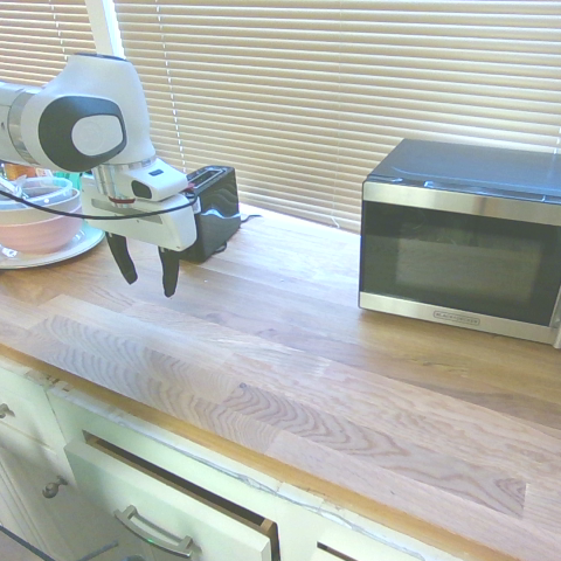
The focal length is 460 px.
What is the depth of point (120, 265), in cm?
74.8
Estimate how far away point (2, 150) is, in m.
0.54
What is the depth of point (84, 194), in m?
0.69
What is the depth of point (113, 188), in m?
0.63
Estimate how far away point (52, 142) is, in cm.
50.6
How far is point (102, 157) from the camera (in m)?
0.55
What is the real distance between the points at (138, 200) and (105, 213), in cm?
9.4
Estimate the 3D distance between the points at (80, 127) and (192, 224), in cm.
18.9
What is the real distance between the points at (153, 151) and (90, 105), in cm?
12.3
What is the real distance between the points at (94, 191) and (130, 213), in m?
0.07
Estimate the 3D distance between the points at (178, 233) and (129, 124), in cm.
15.0
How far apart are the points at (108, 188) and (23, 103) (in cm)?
14.3
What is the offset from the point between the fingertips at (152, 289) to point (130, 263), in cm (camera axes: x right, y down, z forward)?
-3.5, -4.2, -0.3
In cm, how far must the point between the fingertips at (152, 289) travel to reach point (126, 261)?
6.0
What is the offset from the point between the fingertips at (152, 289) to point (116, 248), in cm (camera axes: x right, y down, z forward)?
-4.7, -6.5, -2.6
